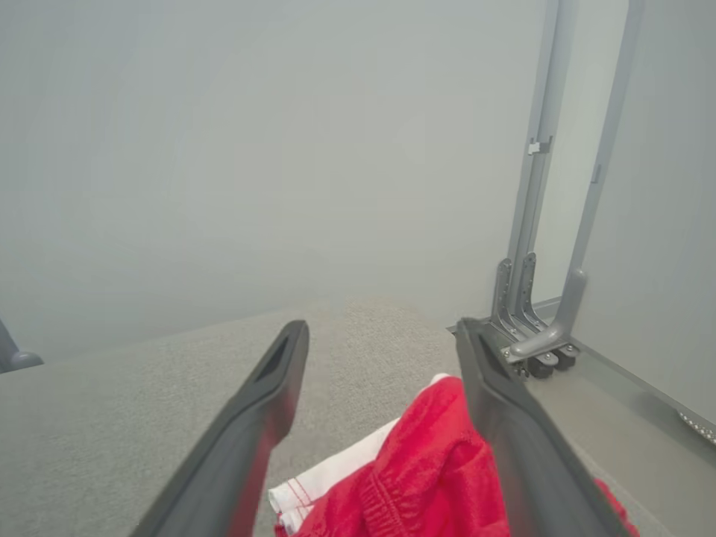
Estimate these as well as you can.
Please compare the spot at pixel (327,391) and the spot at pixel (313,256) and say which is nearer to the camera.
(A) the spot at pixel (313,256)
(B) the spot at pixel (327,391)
(B)
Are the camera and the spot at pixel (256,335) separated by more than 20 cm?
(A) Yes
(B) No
(A)
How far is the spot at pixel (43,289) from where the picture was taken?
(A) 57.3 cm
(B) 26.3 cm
(A)
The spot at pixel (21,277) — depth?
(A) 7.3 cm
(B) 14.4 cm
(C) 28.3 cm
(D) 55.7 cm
(D)
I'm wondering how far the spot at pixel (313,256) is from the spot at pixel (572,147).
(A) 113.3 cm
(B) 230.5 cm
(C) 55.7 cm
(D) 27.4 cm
(C)
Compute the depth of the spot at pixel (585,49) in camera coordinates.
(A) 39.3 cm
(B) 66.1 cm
(B)
